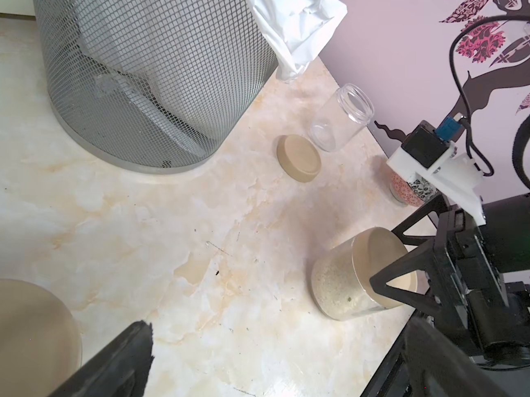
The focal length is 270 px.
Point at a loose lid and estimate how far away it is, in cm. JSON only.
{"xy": [298, 159], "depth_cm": 46.6}
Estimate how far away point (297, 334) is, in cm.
33.2
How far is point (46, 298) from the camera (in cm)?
14.4
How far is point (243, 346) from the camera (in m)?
0.293
